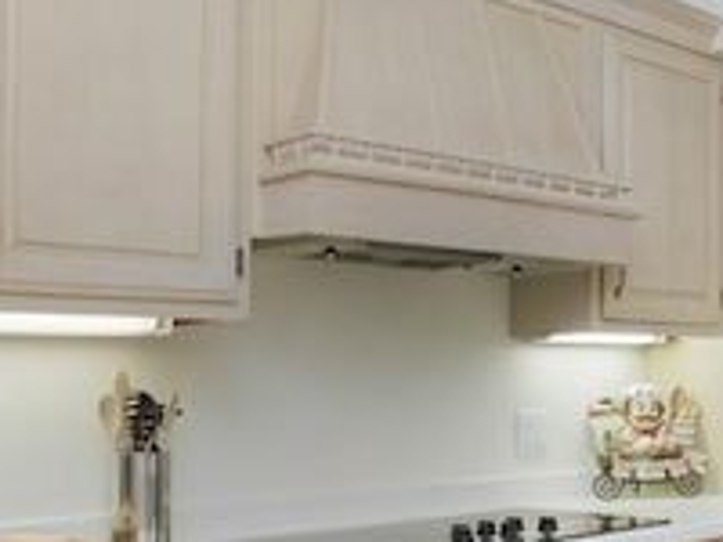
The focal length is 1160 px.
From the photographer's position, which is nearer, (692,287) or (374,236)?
(374,236)

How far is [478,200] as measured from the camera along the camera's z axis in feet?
8.19

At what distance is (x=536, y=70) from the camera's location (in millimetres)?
2787

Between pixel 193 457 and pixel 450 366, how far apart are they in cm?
74

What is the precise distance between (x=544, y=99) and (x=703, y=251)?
0.71m

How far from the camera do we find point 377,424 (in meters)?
2.86

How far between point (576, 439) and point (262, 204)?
133 centimetres

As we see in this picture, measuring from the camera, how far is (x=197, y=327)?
2.60 m

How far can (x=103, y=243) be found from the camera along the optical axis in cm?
220

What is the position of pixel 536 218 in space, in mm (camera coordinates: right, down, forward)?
(394, -118, 2590)

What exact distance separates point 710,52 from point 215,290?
169cm

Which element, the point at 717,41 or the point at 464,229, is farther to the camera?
the point at 717,41

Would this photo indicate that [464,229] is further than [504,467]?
No

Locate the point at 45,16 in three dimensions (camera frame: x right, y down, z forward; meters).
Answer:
(-0.50, -0.42, 2.18)

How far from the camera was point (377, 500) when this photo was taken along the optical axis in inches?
111

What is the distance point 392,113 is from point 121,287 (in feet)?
2.23

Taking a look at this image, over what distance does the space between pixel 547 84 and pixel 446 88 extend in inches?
12.3

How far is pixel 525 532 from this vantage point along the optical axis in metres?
2.50

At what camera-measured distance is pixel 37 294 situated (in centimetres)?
213

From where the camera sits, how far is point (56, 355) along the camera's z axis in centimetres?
245

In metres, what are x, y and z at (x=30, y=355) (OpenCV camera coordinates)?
(-0.61, 0.17, 2.43)
